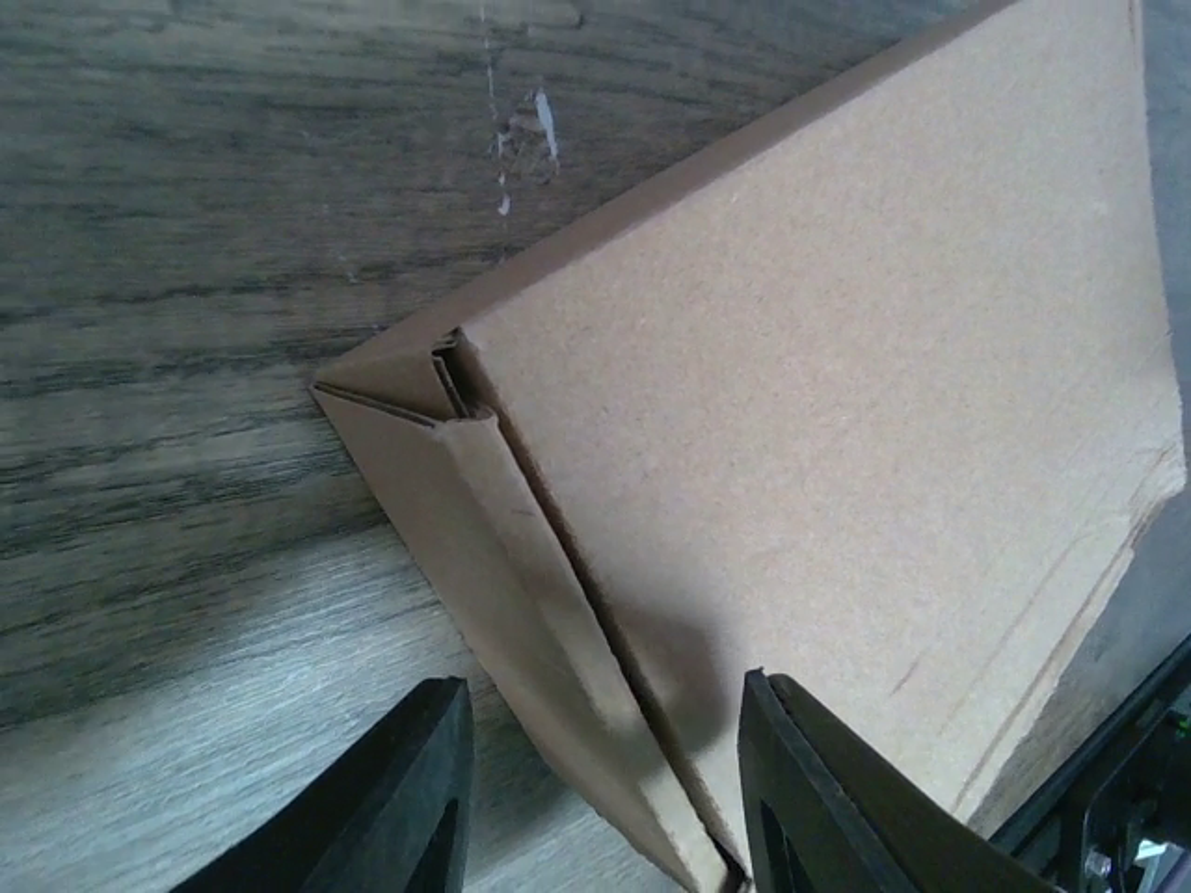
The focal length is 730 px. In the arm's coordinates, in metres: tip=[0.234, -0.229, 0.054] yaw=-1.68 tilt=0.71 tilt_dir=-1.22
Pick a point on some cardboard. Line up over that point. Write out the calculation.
Cardboard: at (821, 413)
Spot straight below the gripper: (607, 718)
Offset right in the image ≈ 0.033 m
Offset up in the image ≈ 0.039 m
Image right, in the arm's axes = (cos(yaw), sin(yaw)) = (cos(-1.68), sin(-1.68)) = (-0.109, -0.994)
Image up, in the arm's axes = (-sin(yaw), cos(yaw)) = (0.994, -0.109)
Move = offset right × image right + offset up × image up = 0.033 × (-0.109, -0.994) + 0.039 × (0.994, -0.109) = (0.035, -0.037) m
New position = tip + move = (0.234, -0.229) + (0.035, -0.037) = (0.269, -0.266) m
Distance to move = √(0.035² + (-0.037)²) = 0.051 m
Lined up already (within 0.02 m)? 0.051 ≥ 0.02, so no
